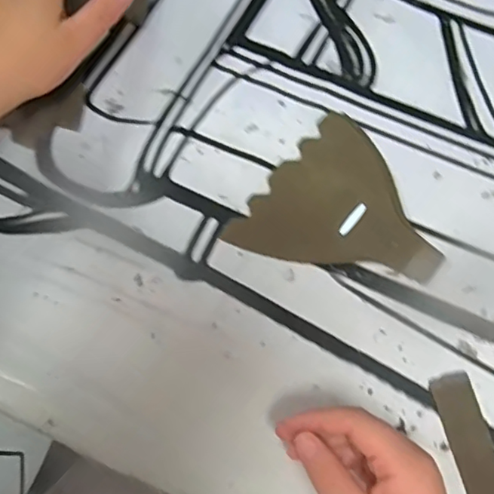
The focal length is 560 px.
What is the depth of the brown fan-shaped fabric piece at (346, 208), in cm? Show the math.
Opposite edges: (286, 160), (423, 284)
Actual size ≈ 14.1 cm
Apparent size = √((423 - 286)² + (284 - 160)²) = 185 px
Depth = focal length × actual size / apparent size = 560 × 14.1 / 185 = 42.7 cm
